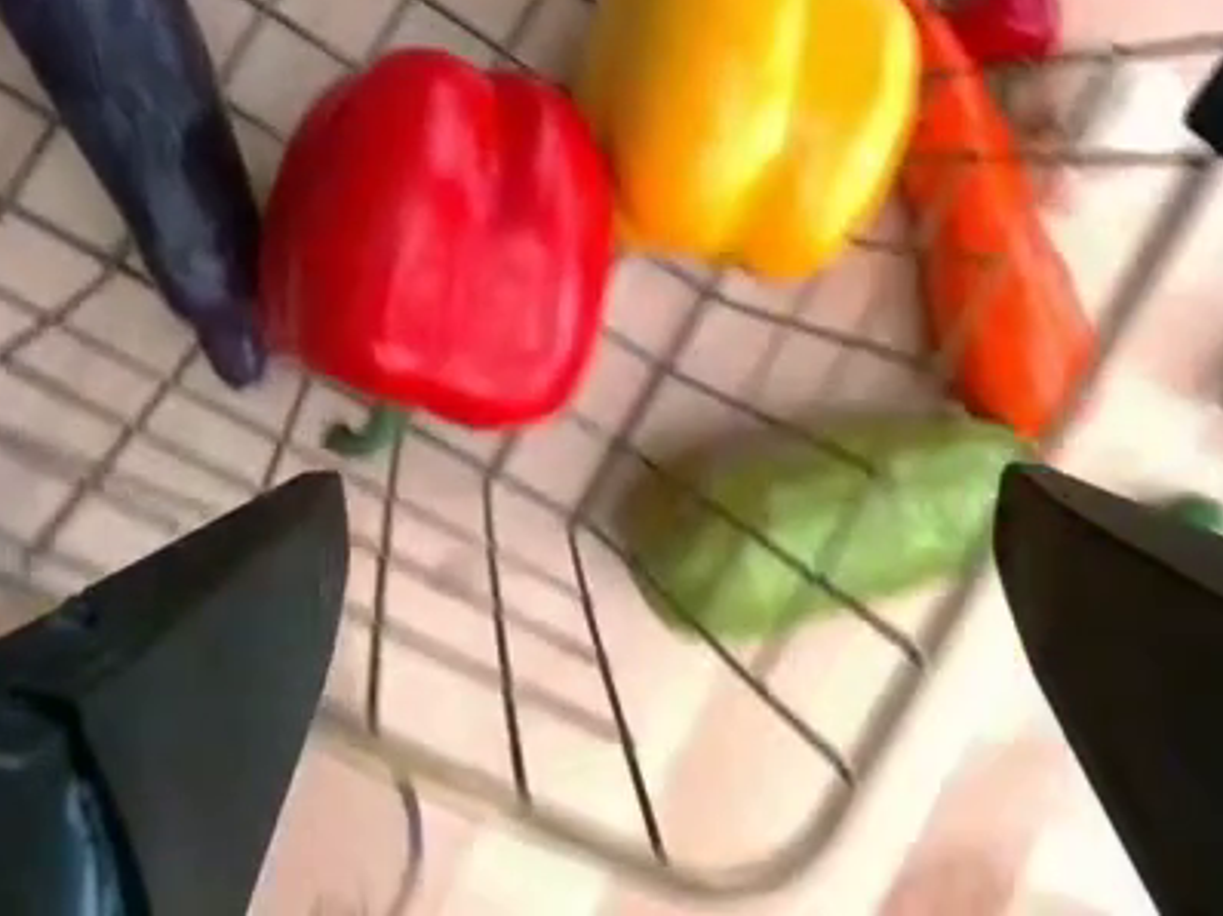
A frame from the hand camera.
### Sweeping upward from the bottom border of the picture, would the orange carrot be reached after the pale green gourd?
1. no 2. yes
2. yes

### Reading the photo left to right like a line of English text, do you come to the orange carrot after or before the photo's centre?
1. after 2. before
1. after

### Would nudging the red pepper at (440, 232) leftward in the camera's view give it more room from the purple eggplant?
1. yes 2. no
2. no

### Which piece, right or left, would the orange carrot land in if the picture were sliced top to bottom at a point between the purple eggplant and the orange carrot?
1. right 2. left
1. right

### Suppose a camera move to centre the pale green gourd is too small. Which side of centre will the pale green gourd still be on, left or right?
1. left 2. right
2. right

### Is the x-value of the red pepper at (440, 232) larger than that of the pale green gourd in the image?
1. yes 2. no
2. no

